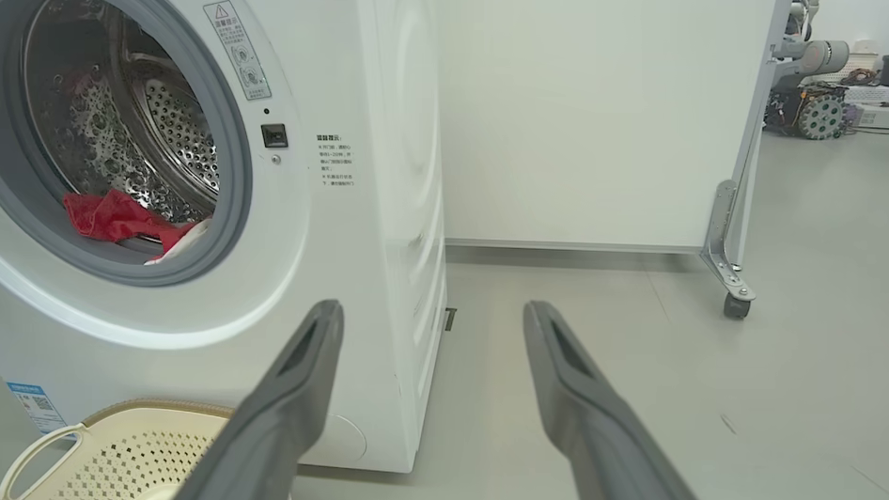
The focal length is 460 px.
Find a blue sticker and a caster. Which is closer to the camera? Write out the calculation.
Blue sticker: at (28, 393), depth ≈ 68.9 cm
Caster: at (735, 306), depth ≈ 93.6 cm
Comparison: 68.9 < 93.6
Answer: blue sticker
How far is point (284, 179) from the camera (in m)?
0.459
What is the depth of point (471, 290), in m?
1.130
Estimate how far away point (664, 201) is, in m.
1.023
